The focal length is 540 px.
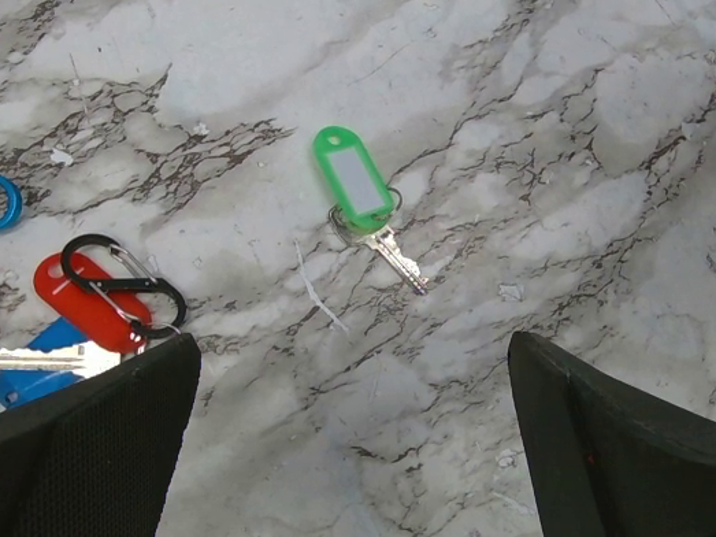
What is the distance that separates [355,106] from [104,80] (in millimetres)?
105

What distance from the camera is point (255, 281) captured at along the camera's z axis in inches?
8.57

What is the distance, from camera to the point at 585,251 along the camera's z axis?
0.768ft

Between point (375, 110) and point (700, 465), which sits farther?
point (375, 110)

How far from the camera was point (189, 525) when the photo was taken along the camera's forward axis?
19.9 cm

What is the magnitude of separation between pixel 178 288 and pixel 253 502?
8.7 centimetres

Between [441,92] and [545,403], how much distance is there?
0.541 feet

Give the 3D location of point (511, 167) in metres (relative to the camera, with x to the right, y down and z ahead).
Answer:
(0.069, -0.045, 0.238)

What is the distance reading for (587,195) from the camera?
239mm

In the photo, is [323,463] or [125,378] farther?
[323,463]

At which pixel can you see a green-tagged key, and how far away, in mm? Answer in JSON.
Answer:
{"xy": [356, 188], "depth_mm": 222}

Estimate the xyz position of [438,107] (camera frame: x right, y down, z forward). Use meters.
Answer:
(0.036, -0.072, 0.240)

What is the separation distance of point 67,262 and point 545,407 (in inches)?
6.83

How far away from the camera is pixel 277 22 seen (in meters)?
0.24

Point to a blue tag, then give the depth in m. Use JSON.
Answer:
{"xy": [36, 384], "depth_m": 0.199}

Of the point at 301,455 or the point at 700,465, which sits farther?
the point at 301,455

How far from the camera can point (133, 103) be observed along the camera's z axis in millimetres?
226

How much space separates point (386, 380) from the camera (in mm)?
215

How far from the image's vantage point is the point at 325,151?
224 mm
